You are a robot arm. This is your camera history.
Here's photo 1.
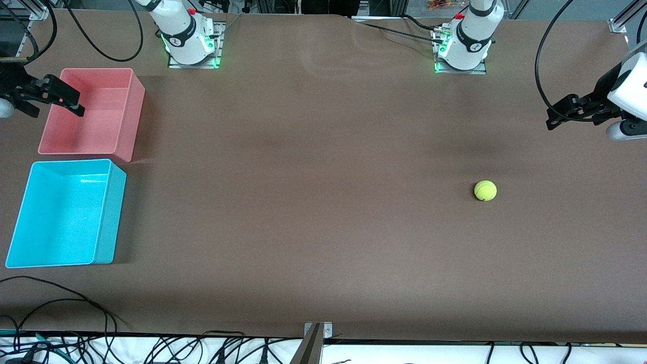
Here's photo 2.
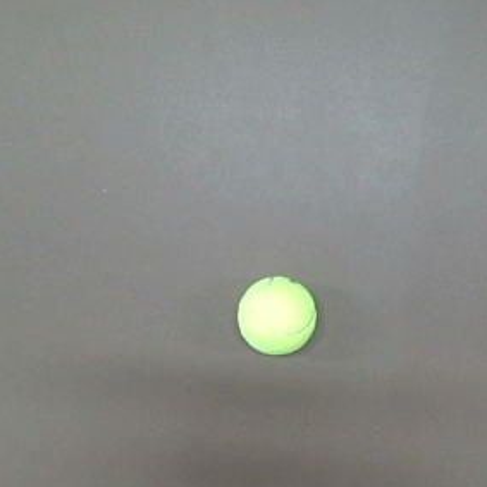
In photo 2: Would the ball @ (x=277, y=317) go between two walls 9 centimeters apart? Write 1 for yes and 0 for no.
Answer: 1
